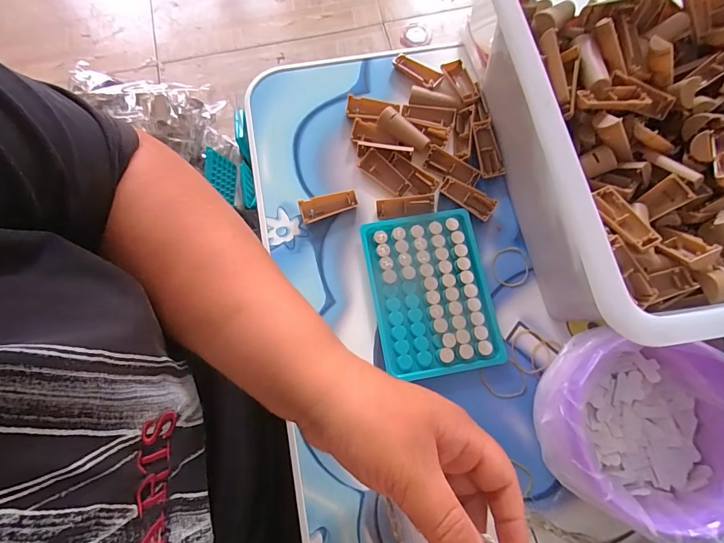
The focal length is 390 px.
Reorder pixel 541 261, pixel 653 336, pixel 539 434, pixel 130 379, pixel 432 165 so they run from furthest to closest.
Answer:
pixel 432 165
pixel 541 261
pixel 539 434
pixel 653 336
pixel 130 379

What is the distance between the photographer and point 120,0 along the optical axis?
108.2 cm

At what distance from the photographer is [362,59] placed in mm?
389

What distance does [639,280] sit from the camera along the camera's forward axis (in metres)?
0.26

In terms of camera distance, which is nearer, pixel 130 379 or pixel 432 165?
pixel 130 379

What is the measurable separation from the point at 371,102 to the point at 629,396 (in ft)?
1.01

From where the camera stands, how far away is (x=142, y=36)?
1.03 metres

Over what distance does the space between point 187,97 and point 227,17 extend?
540 mm

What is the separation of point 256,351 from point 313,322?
3.4 centimetres

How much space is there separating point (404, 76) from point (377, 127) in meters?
0.07

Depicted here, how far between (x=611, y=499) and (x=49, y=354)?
27.7cm

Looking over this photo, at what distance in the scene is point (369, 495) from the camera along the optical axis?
0.938ft

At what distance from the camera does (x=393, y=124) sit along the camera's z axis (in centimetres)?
35.0

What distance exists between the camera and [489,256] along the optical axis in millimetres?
337

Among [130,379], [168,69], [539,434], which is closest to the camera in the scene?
[130,379]

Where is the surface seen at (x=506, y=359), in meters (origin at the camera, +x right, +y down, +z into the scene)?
(0.113, 0.069, 0.309)

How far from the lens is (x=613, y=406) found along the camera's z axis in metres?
0.26

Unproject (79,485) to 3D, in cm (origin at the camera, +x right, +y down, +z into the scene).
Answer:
(-12.1, 9.2, 16.9)

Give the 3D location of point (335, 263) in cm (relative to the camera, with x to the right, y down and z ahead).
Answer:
(-2.3, -0.7, 33.4)

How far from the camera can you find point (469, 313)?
0.32 m

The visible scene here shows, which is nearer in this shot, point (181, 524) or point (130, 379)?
point (130, 379)

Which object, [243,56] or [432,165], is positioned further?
[243,56]

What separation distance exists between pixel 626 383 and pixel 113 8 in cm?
140.7
